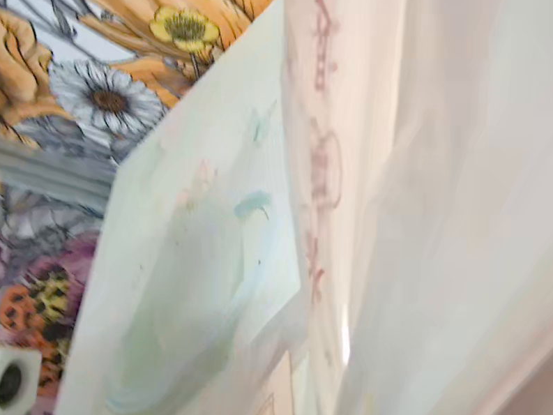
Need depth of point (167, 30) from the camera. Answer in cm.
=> The camera is 50.0 cm from point (167, 30).
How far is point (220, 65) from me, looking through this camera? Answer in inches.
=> It's roughly 18.6 in from the lens.
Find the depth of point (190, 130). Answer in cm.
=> Around 48.6 cm.
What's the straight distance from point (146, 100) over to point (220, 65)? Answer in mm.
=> Straight line: 164 mm.
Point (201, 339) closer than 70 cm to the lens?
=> Yes
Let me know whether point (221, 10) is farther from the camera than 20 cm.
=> Yes
